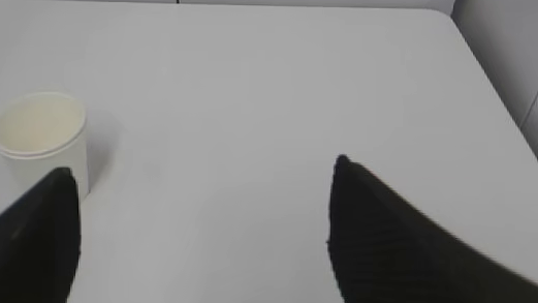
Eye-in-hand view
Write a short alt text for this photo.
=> A white cylindrical object stands on a plain white surface, with two dark gripper fingers in the foreground.
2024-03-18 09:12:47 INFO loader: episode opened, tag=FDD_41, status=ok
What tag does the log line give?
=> FDD_41
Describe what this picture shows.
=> The picture shows a mostly bare white tabletop with a white, round-topped container at the left and the black fingers of a gripper reaching in from the bottom.
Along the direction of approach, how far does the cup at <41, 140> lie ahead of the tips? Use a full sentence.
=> Counting only the direction the gripper points, the cup at <41, 140> is ahead of the jaw tips by 289 mm.
